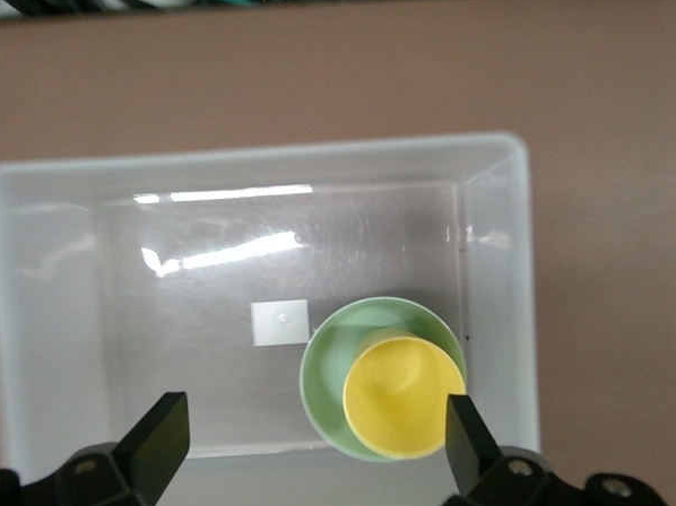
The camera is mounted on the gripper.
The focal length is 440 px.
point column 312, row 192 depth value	35.6 cm
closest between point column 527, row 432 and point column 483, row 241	point column 527, row 432
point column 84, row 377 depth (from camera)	33.8 cm
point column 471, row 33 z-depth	35.2 cm
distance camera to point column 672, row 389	35.9 cm
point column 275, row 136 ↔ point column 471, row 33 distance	18.0 cm
